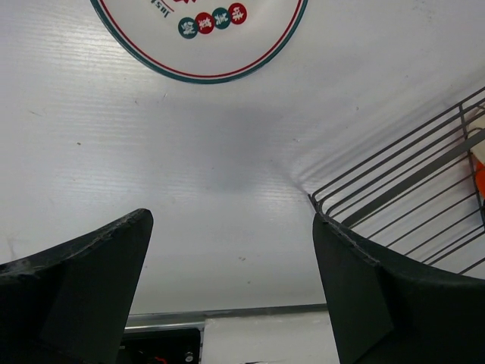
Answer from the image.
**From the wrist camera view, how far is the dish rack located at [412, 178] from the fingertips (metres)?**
About 0.309m.

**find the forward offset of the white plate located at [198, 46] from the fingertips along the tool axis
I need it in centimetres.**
17.5cm in the pointing direction.

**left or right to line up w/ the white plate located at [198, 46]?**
Left for the white plate located at [198, 46].

